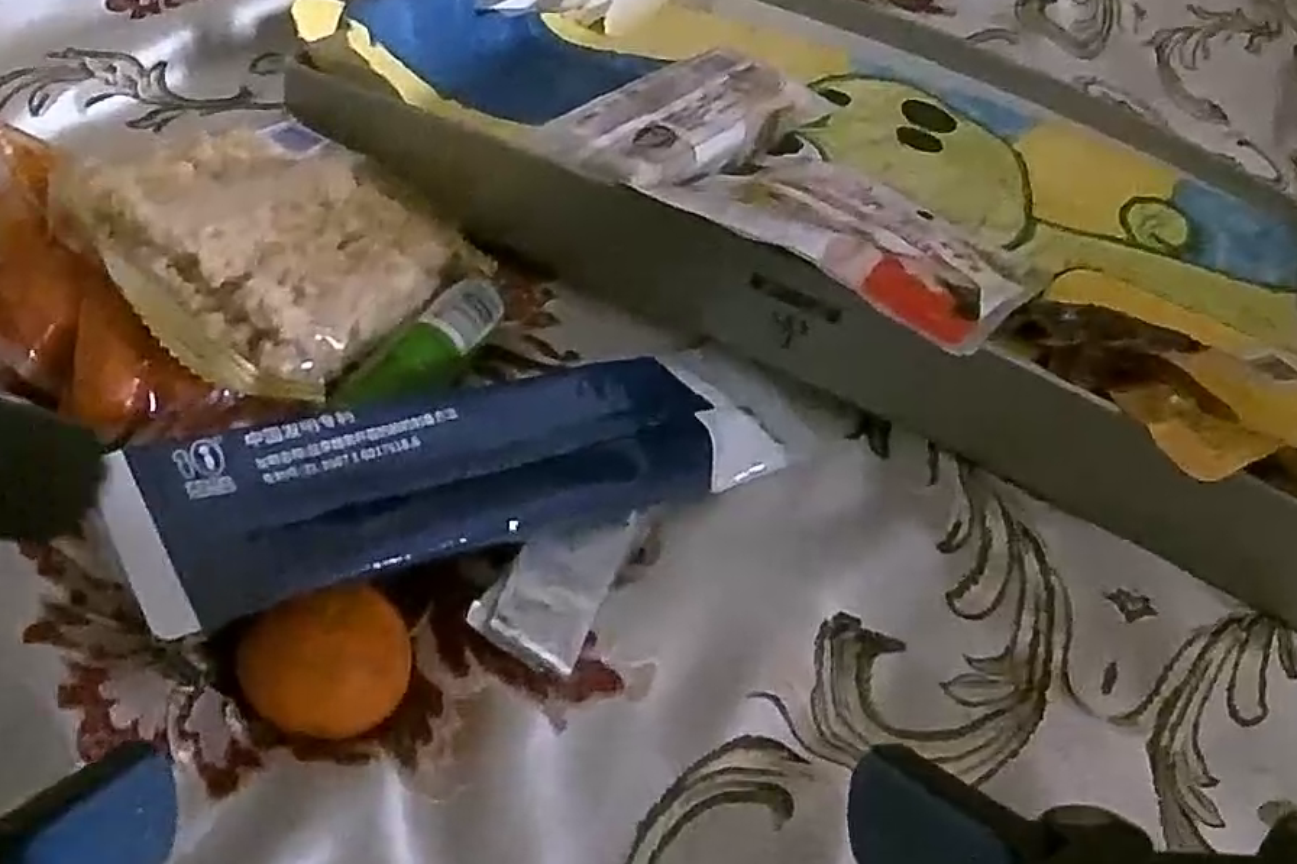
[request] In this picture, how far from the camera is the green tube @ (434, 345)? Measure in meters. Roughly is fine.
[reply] It's 0.26 m away.
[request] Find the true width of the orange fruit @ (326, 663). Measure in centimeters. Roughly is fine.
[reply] My estimate is 3 cm.
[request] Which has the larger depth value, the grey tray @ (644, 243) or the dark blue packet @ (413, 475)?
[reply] That's the grey tray.
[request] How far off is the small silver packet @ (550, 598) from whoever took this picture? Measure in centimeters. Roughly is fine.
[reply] That's 22 cm.
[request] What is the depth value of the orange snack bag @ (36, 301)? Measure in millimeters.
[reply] I'd estimate 230 mm.
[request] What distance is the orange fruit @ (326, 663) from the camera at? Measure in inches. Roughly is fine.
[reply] Roughly 8 in.
